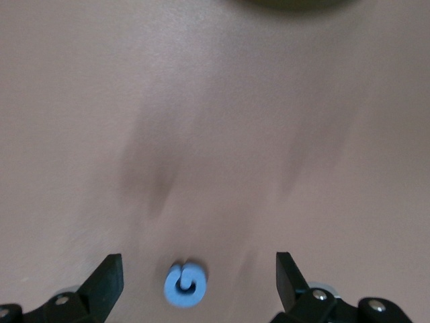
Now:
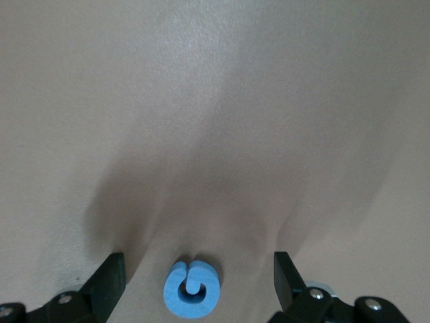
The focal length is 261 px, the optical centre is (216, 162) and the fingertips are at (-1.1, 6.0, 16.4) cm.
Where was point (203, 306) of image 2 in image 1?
[194, 297]
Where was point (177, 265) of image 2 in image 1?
[173, 267]
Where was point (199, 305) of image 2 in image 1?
[191, 297]
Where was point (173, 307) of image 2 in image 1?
[171, 299]
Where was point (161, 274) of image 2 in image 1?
[161, 275]
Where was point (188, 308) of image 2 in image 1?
[183, 299]
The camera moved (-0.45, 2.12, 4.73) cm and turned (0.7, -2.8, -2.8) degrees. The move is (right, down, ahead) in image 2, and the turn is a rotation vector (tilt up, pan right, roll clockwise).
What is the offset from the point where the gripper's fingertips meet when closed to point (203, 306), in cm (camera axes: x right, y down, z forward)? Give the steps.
Match in image 1: (194, 297)
Lens distortion: small
Corrected for the turn = (194, 297) rotated by (-0.7, 2.8, 2.8) degrees = (200, 300)
Parallax in y = 300 − 306 = -6 px, too small to triangulate
Depth by eye ≈ 14.6 cm
Right of the camera = (x − centre x) × depth ÷ focal length = (203 − 216) × 14.6 ÷ 261 = -0.7 cm
Down from the camera = (y − centre y) × depth ÷ focal length = (306 − 162) × 14.6 ÷ 261 = 8.1 cm
Offset = (right, down, depth) − fingertips = (-0.7, 8.1, 14.6) − (-1.1, 6.0, 16.4) = (0.4, 2.1, -1.8) cm
Between the fingers? no
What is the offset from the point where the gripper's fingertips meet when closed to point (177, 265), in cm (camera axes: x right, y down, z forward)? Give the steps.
Match in image 1: (173, 267)
Lens distortion: small
Corrected for the turn = (173, 267) rotated by (-0.7, 2.8, 2.8) degrees = (181, 268)
Parallax in x = 181 − 177 = 4 px, too small to triangulate
Depth by eye ≈ 14.6 cm
Right of the camera = (x − centre x) × depth ÷ focal length = (177 − 216) × 14.6 ÷ 261 = -2.2 cm
Down from the camera = (y − centre y) × depth ÷ focal length = (265 − 162) × 14.6 ÷ 261 = 5.8 cm
Offset = (right, down, depth) − fingertips = (-2.2, 5.8, 14.6) − (-1.1, 6.0, 16.4) = (-1.1, -0.2, -1.8) cm
Between the fingers? yes
